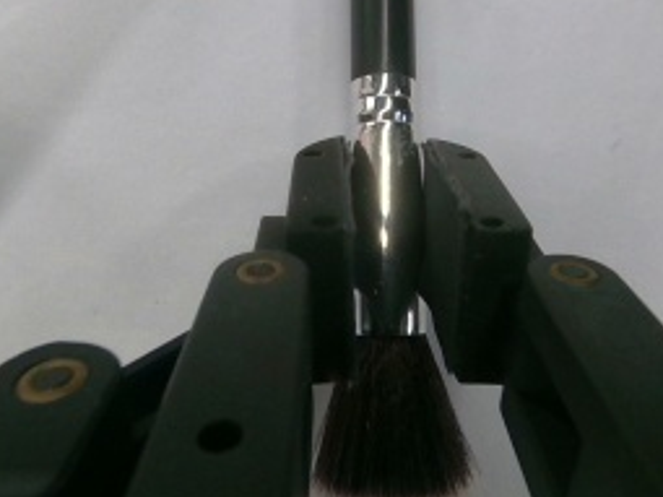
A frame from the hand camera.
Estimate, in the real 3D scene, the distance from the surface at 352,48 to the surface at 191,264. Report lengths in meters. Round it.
~0.05 m.
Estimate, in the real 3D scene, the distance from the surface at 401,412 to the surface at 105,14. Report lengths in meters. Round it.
~0.10 m.
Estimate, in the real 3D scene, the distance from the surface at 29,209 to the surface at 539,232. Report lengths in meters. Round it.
~0.10 m.
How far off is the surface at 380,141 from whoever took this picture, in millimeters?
~101 mm.
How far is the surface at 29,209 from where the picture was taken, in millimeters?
~112 mm.
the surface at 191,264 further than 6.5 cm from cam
Yes.
